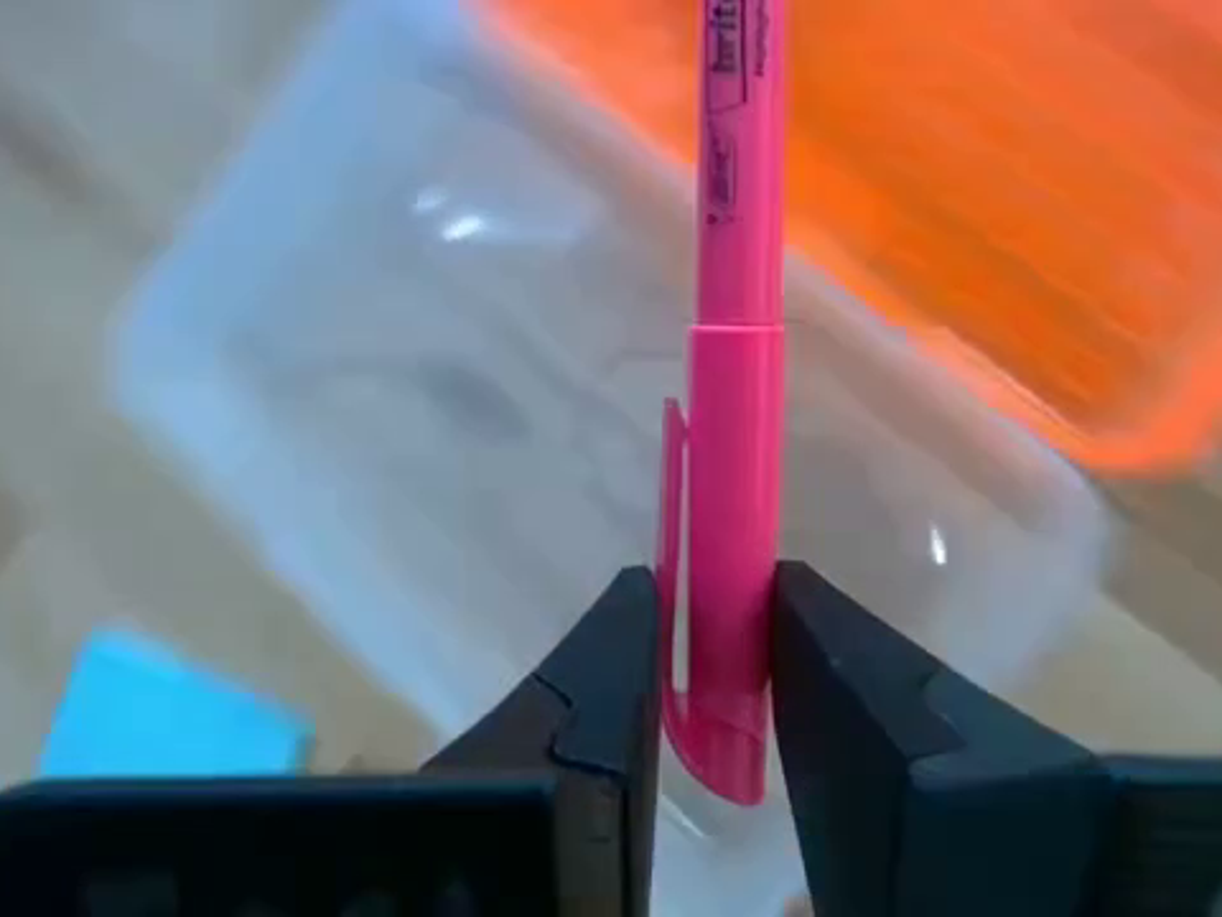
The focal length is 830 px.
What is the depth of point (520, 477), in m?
0.22
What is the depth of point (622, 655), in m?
0.08
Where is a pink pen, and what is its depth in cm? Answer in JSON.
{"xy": [734, 383], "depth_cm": 9.9}
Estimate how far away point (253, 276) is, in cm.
23.8
